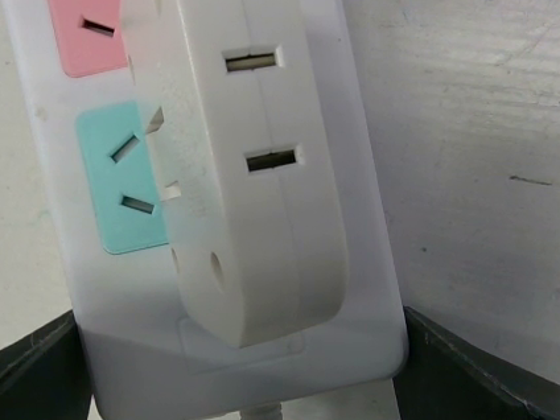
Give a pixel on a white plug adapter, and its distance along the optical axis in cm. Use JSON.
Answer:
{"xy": [247, 157], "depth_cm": 8.1}

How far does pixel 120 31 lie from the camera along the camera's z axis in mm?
120

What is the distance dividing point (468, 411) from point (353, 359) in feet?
0.10

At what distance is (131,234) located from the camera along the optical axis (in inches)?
4.69

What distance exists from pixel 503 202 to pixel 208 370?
0.09m

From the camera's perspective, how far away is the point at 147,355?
0.388ft

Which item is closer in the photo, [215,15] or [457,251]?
[215,15]

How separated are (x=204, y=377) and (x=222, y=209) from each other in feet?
0.18

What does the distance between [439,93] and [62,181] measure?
98 mm

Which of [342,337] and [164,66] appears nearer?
[164,66]

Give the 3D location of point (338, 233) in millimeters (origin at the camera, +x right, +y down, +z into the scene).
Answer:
(9, 4, 85)

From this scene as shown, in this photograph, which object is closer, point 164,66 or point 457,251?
point 164,66

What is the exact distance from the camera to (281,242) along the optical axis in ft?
0.27

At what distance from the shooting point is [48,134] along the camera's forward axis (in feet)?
0.39

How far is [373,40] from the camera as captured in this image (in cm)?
14.7

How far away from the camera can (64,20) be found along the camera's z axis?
120mm

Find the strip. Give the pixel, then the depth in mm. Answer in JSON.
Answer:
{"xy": [359, 131], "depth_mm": 125}

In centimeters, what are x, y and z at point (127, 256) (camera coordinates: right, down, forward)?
(-3.6, 1.1, 11.9)

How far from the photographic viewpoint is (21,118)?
0.20 meters
